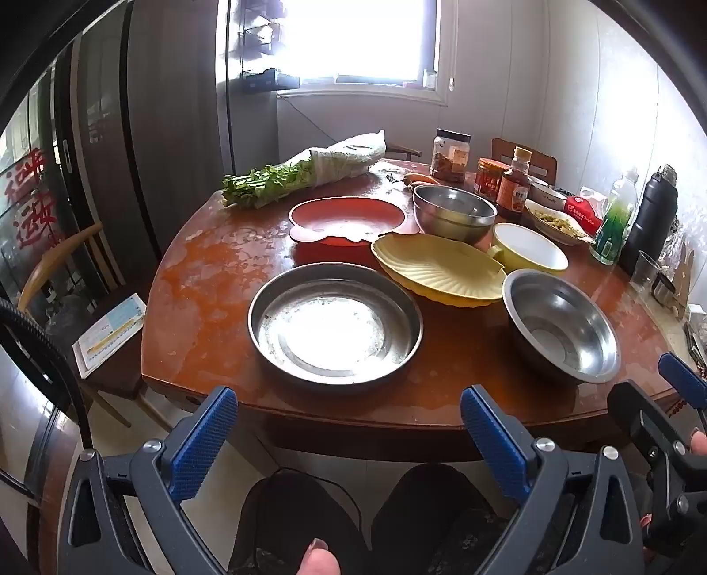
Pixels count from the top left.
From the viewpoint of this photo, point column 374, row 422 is 168mm away.
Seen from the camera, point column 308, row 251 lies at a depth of 317mm.
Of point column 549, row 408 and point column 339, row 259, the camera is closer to point column 549, row 408.
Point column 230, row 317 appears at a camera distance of 232mm.
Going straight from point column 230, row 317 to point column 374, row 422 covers 156mm.
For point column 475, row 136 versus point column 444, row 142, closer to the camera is point column 444, row 142.
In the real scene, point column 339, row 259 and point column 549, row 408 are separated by 264mm, point to point.
